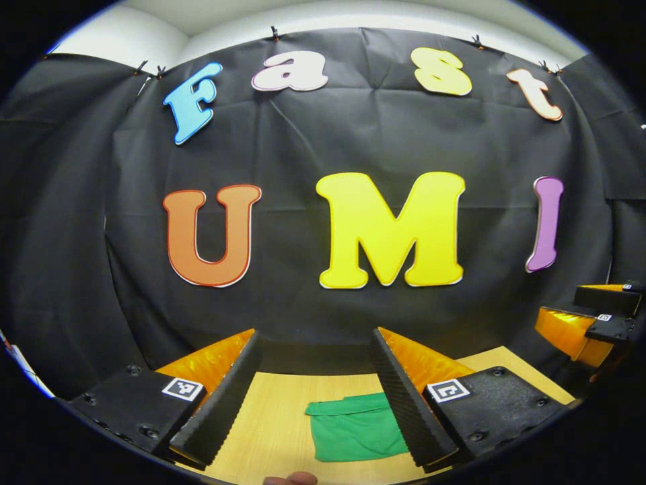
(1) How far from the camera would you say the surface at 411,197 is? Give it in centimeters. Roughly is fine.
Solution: 32 centimeters.
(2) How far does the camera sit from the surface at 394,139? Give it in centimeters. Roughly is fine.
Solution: It's 32 centimeters away.
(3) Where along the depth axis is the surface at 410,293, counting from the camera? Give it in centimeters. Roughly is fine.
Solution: Its depth is about 34 centimeters.
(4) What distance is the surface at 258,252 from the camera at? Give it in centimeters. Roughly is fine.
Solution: 37 centimeters or so.
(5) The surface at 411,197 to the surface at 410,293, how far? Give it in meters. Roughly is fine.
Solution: Looks like 0.18 meters.
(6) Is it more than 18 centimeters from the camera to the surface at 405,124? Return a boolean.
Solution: True
